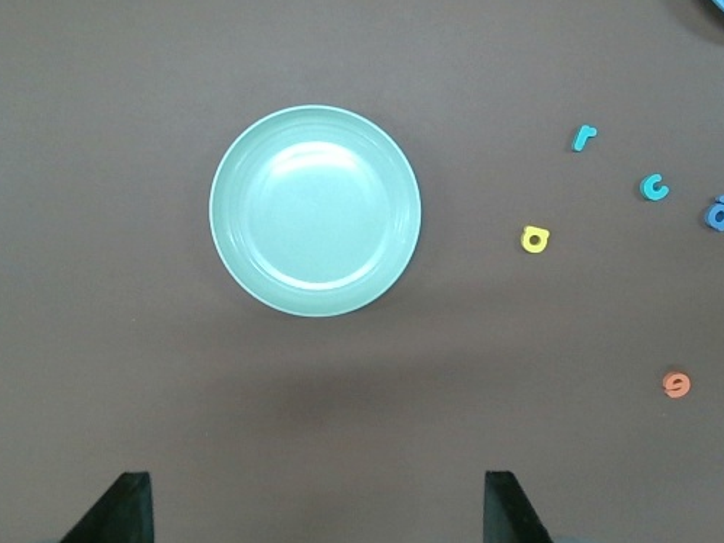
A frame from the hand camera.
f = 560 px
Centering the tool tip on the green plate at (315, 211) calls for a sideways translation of 0.029 meters to the left.
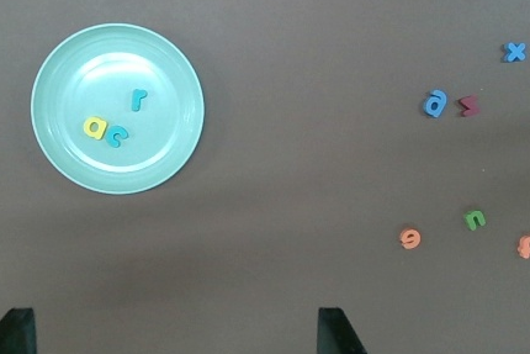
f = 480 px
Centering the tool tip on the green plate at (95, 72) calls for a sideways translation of 0.124 meters to the left.
